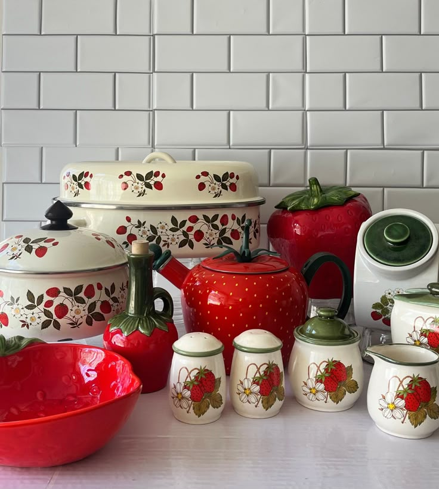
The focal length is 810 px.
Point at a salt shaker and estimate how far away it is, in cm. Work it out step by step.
Location: (197, 379)
Edge pixels: (197, 424), (198, 332)
Size in pixels = √((198 - 197)² + (424 - 332)²) = 92 px
Actual size ≈ 11.5 cm
Depth = focal length × actual size / size in pixels = 810 × 11.5 / 92 = 101.2 cm
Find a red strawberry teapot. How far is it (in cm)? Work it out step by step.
Location: (247, 292)
Edge pixels: (154, 267), (351, 296)
Size in pixels = √((351 - 154)² + (296 - 267)²) = 199 px
Actual size ≈ 27.8 cm
Depth = focal length × actual size / size in pixels = 810 × 27.8 / 199 = 113.2 cm
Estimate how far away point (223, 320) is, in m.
1.120
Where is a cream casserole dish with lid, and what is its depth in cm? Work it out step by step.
Location: (164, 201)
Edge pixels: (61, 192), (257, 209)
Size in pixels = √((257 - 61)² + (209 - 192)²) = 197 px
Actual size ≈ 31.9 cm
Depth = focal length × actual size / size in pixels = 810 × 31.9 / 197 = 131.2 cm
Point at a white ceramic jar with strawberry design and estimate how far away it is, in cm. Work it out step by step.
Location: (326, 363)
Edge pixels: (324, 307), (327, 410)
Size in pixels = √((327 - 324)² + (410 - 307)²) = 103 px
Actual size ≈ 13.2 cm
Depth = focal length × actual size / size in pixels = 810 × 13.2 / 103 = 103.8 cm
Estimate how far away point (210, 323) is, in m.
1.130
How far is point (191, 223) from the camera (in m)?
1.308
